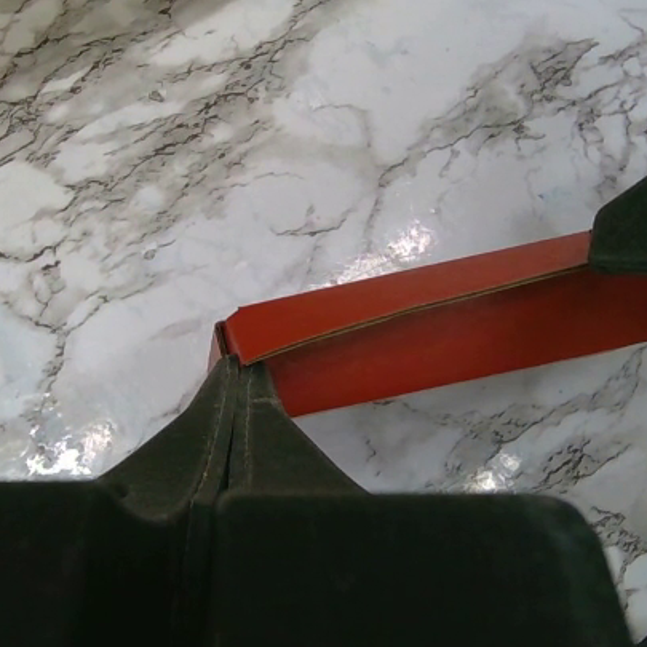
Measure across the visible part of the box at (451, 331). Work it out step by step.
Actual size ≈ 3.0 cm
Edge pixels: (438, 264), (462, 380)
Size in pixels = √((462 − 438)² + (380 − 264)²) = 118 px
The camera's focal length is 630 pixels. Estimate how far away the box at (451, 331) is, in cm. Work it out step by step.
Distance from the camera = focal length × actual size ÷ size in pixels = 630 × 3.0 ÷ 118 = 16.0 cm
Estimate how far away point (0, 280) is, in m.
0.232
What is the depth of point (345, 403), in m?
0.152
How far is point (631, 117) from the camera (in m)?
0.284
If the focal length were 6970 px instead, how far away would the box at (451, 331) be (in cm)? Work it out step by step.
Distance from the camera = focal length × actual size ÷ size in pixels = 6970 × 3.0 ÷ 118 = 177.2 cm
